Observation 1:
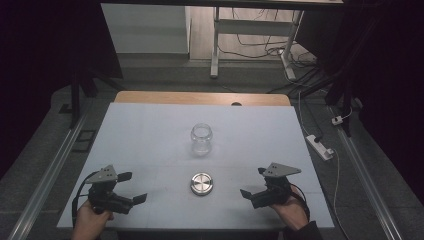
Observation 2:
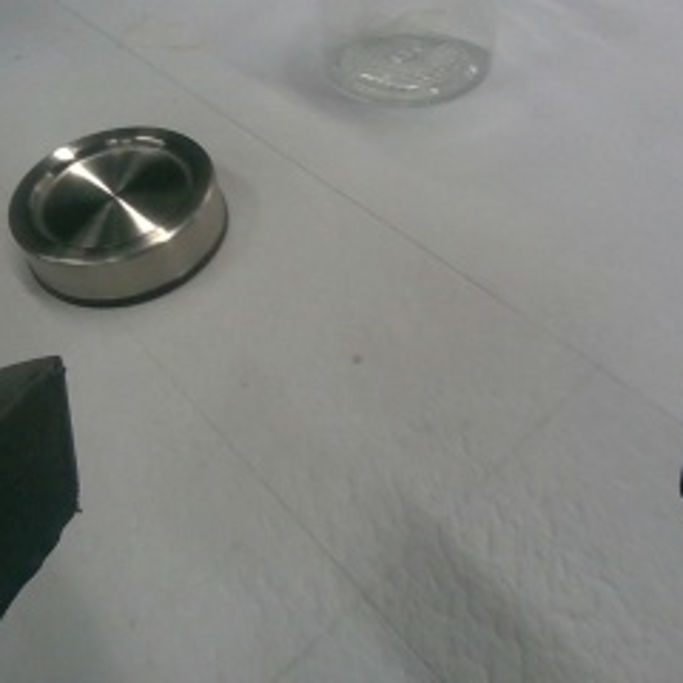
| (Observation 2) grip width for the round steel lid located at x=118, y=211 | 6.7 centimeters |
